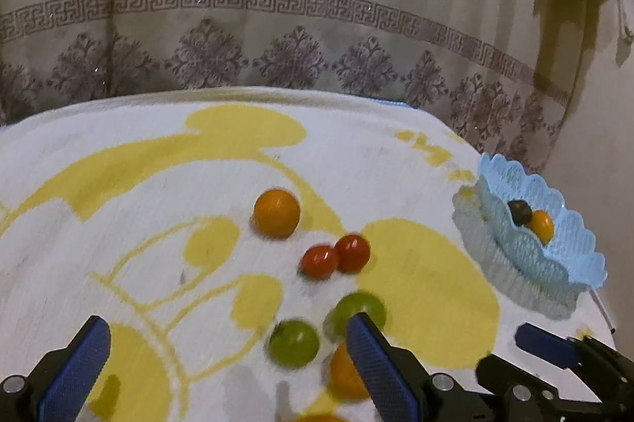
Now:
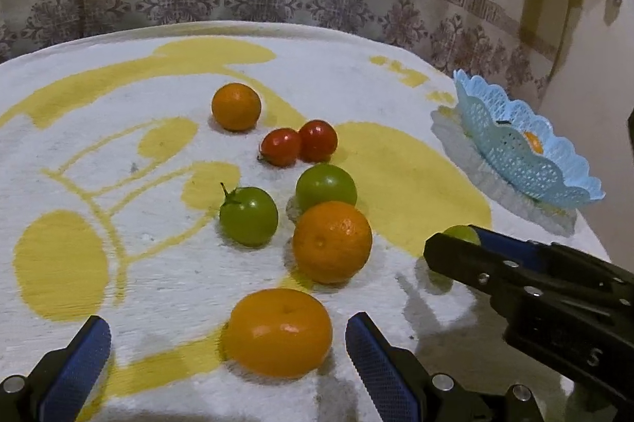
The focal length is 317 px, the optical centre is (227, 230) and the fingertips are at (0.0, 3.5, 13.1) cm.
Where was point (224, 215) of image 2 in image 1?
[273, 343]
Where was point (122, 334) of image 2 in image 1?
out of view
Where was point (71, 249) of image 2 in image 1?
[132, 363]
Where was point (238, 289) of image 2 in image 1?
[283, 407]
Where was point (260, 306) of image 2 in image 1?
out of view
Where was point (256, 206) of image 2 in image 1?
[301, 339]
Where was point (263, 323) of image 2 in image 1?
out of view
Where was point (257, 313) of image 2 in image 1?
out of view
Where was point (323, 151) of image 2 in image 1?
[358, 265]
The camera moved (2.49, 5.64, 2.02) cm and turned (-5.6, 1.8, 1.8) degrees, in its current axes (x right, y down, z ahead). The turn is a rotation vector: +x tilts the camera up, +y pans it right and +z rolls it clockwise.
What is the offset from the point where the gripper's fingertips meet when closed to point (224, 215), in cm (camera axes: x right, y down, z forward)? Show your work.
In image 1: (273, 343)
Lens distortion: too large to triangulate
Depth by eye ≈ 15.9 cm
Right of the camera = (x − centre x) × depth ÷ focal length = (224 − 227) × 15.9 ÷ 317 = -0.2 cm
Down from the camera = (y − centre y) × depth ÷ focal length = (215 − 230) × 15.9 ÷ 317 = -0.8 cm
Offset = (right, down, depth) − fingertips = (-0.2, -0.8, 15.9) − (0.0, 3.5, 13.1) = (-0.2, -4.3, 2.8) cm
Between the fingers? no
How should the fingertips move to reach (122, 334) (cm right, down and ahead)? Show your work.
In image 1: out of view, so can't triangulate
Depth by eye ≈ 13.3 cm
Right of the camera ≈ -4.8 cm
Down from the camera ≈ 4.8 cm
Offset = (right, down, depth) − fingertips = (-4.8, 4.8, 13.3) − (0.0, 3.5, 13.1) = (-4.8, 1.3, 0.2) cm
Between the fingers? maybe
